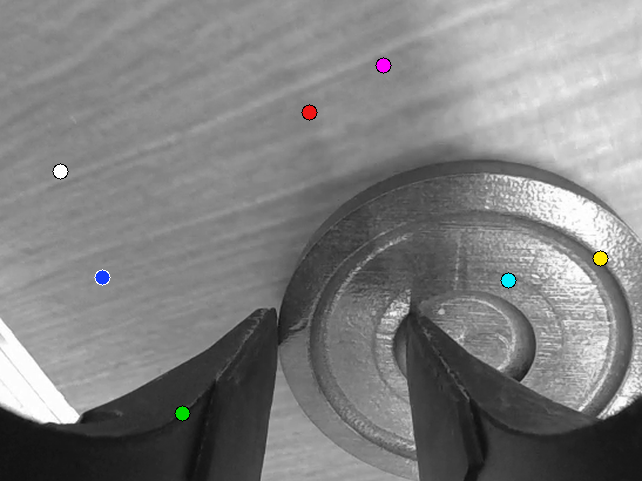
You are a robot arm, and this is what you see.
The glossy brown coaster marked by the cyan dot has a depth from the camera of 5.2 inches.
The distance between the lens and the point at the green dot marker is 2.9 inches.
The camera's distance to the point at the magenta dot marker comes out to 4.8 inches.
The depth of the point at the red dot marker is 5.1 inches.
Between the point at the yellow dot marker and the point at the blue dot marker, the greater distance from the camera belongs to the point at the blue dot marker.
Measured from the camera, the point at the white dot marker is 5.9 inches away.
